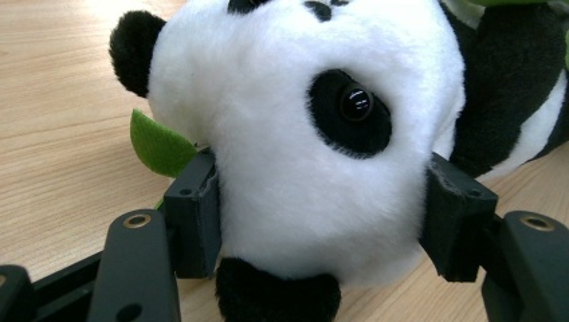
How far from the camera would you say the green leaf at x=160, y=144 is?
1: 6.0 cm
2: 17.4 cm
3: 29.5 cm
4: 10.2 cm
4

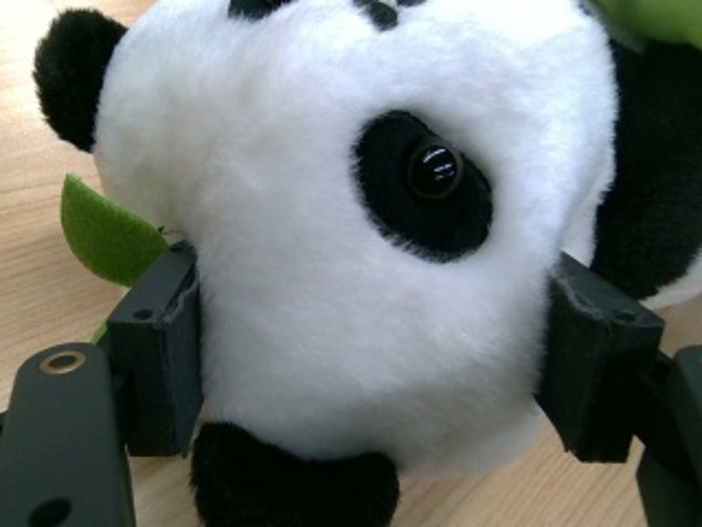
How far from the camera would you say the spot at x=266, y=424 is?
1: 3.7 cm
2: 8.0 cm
2

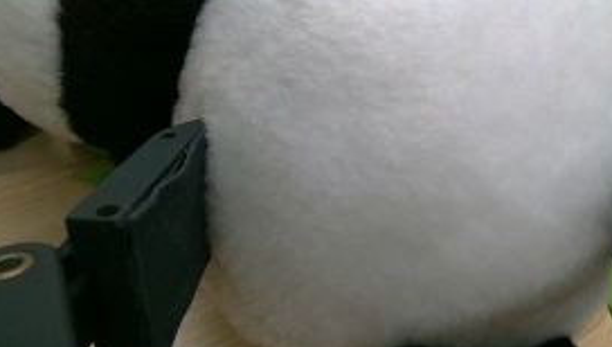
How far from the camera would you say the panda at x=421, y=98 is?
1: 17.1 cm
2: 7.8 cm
2

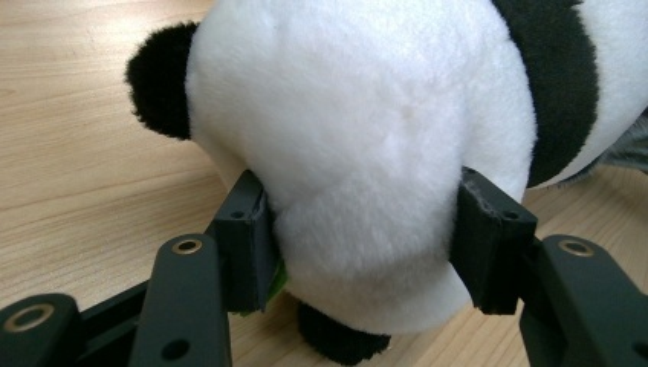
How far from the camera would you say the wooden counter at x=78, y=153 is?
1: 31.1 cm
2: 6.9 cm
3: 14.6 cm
3

